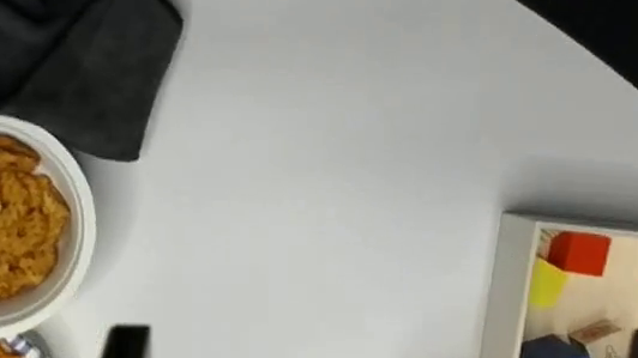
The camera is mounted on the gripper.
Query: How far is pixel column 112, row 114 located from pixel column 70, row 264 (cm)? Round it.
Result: 11
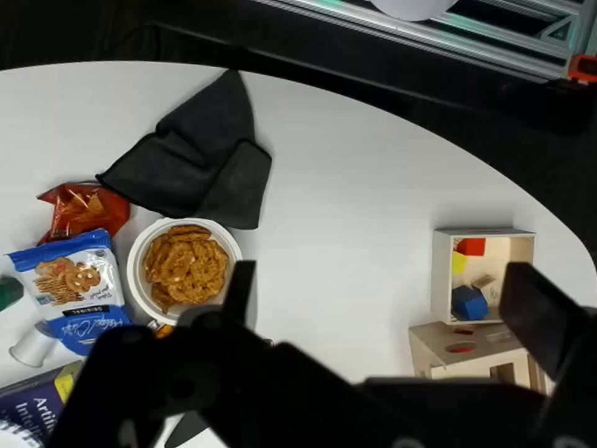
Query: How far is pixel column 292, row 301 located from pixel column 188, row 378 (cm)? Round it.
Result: 59
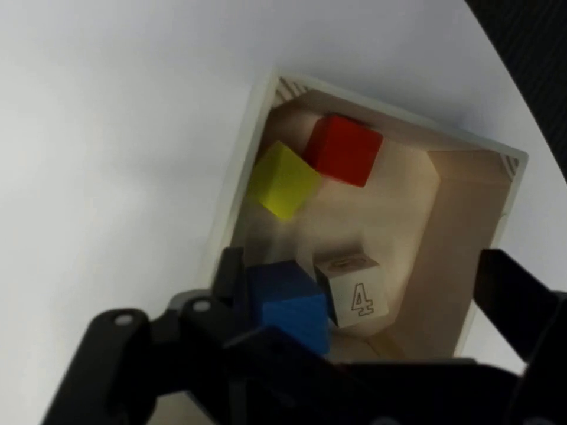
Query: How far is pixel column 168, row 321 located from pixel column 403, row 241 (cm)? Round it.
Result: 19
